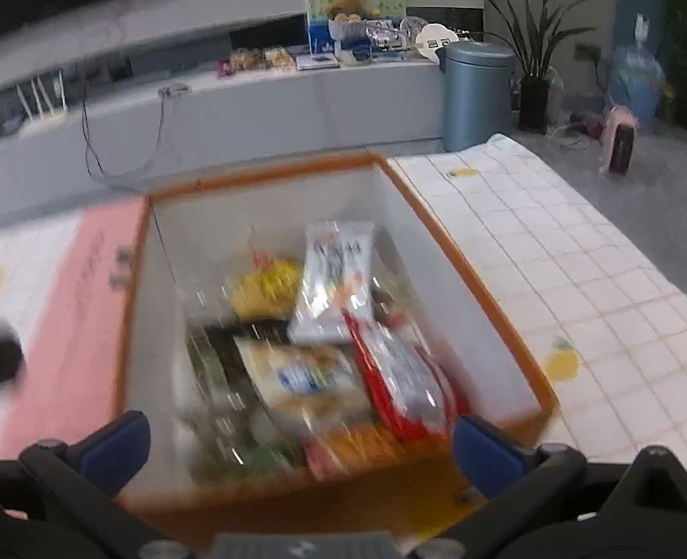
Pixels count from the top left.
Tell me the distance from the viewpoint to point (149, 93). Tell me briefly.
The camera sees point (149, 93) at a depth of 1514 mm.
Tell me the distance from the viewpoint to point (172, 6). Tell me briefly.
The camera sees point (172, 6) at a depth of 1451 mm.
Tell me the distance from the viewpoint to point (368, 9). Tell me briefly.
The camera sees point (368, 9) at a depth of 1598 mm.
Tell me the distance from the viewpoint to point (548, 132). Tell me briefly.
The camera sees point (548, 132) at a depth of 1816 mm.
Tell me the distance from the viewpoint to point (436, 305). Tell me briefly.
The camera sees point (436, 305) at a depth of 348 mm.
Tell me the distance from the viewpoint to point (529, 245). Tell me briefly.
The camera sees point (529, 245) at a depth of 496 mm.
